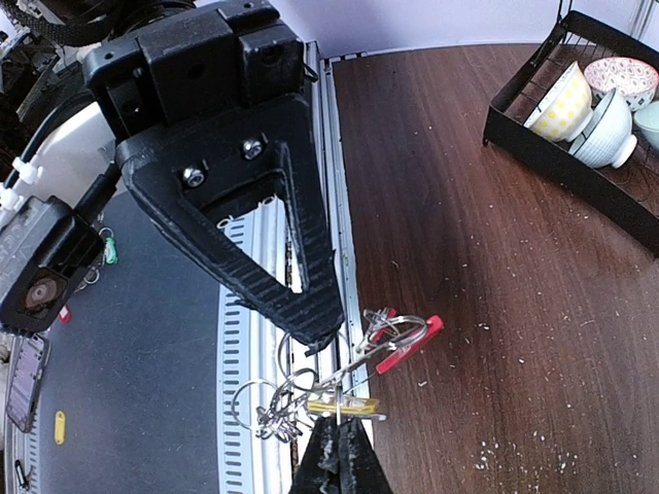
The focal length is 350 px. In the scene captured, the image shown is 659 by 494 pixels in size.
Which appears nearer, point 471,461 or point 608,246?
point 471,461

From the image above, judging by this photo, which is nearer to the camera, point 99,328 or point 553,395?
point 553,395

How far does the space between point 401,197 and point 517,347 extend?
0.697ft

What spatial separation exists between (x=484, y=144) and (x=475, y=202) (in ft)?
0.299

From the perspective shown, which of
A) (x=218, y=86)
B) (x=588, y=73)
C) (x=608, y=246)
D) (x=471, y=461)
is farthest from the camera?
(x=588, y=73)

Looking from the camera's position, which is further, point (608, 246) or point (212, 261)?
point (608, 246)

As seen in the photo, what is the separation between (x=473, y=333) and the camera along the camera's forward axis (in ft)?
1.050

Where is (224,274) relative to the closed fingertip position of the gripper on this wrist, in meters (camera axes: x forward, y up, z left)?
(0.008, 0.046, 0.034)

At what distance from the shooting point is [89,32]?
108mm

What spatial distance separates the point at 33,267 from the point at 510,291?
37.5 centimetres

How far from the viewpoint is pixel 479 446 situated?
270 millimetres

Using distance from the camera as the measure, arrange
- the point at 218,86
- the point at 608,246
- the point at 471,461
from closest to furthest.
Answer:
the point at 218,86, the point at 471,461, the point at 608,246

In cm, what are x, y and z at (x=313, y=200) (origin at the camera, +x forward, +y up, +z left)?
(11.0, 1.4, 0.6)

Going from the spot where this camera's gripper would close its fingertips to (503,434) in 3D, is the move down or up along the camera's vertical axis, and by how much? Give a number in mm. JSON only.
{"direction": "down", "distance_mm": 126}

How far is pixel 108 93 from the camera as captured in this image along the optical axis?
0.083 m

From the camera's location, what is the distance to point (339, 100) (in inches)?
19.59

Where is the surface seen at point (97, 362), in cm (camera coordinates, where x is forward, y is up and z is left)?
(37.6, -15.9, 31.7)

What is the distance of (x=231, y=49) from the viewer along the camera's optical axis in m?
0.089

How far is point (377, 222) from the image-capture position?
394 mm

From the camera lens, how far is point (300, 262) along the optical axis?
0.359 ft

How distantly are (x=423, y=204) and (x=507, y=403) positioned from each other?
0.774ft

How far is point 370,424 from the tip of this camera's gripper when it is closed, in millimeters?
242

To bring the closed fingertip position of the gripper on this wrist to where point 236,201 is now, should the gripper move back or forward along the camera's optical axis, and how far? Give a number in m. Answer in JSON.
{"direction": "forward", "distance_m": 0.032}

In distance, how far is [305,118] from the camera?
111 millimetres

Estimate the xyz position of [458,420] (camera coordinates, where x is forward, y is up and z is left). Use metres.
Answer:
(0.286, -0.166, -0.117)

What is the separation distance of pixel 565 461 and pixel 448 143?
0.395m
